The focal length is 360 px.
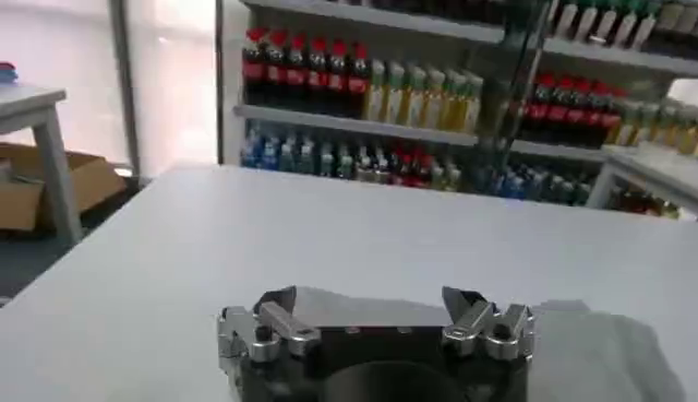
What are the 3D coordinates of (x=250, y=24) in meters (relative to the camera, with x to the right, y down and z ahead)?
(-0.403, -0.729, 1.444)

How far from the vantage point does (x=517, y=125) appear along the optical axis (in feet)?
3.96

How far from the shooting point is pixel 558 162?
159.4cm

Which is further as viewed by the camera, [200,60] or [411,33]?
[200,60]

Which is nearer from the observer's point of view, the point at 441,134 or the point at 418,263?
the point at 418,263

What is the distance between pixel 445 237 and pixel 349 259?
0.15m

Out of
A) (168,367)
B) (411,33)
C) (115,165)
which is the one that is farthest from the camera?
(115,165)

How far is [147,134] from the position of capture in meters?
1.89

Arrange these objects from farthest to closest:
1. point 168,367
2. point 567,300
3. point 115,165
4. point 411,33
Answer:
1. point 115,165
2. point 411,33
3. point 567,300
4. point 168,367

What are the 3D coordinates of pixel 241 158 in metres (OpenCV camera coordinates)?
(-0.403, -0.174, 1.338)

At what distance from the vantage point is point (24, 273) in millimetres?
1397

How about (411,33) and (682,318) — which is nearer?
(682,318)

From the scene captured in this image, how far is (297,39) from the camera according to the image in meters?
1.23

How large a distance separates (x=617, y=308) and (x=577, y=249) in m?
0.12

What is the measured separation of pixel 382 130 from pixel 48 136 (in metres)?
0.95

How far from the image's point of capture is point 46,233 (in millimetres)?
1615

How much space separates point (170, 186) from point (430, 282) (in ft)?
1.19

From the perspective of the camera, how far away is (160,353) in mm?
255

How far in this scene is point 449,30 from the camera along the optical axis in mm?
1191

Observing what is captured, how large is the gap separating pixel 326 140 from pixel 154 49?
0.99m

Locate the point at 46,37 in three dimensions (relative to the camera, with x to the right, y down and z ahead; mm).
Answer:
(-1441, -795, 1698)

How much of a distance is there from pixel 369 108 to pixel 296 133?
0.36m

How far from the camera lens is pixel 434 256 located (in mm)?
425
